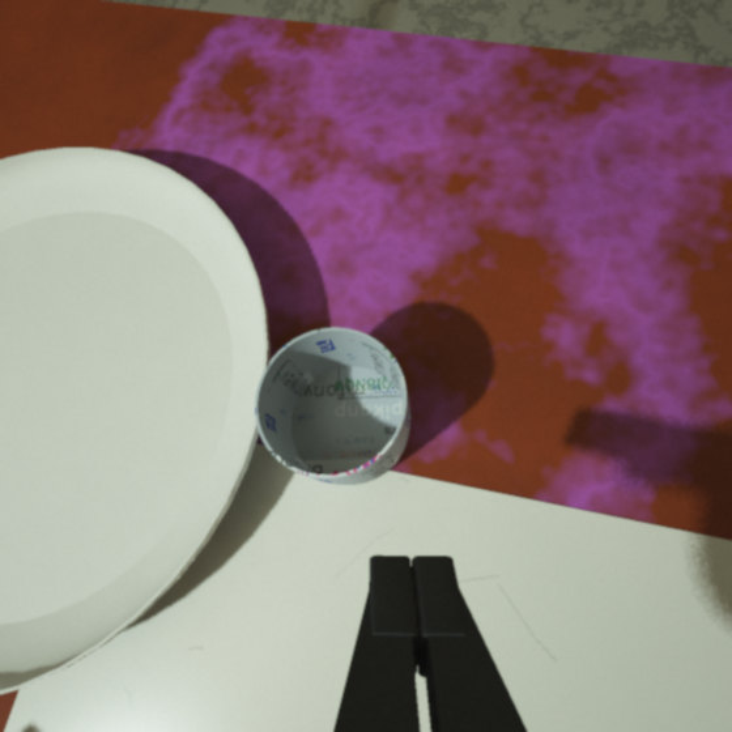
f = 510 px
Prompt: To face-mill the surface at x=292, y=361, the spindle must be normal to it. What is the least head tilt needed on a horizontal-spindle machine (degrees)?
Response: 1 degree

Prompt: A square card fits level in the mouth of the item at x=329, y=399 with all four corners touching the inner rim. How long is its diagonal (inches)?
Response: 2.0 inches

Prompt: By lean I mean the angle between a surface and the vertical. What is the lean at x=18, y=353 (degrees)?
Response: 90 degrees

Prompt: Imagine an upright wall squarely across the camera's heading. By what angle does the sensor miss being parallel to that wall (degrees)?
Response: 70 degrees

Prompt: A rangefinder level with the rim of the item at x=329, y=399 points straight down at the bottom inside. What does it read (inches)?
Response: 1.4 inches

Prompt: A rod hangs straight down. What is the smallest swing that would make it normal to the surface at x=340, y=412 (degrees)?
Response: 0 degrees

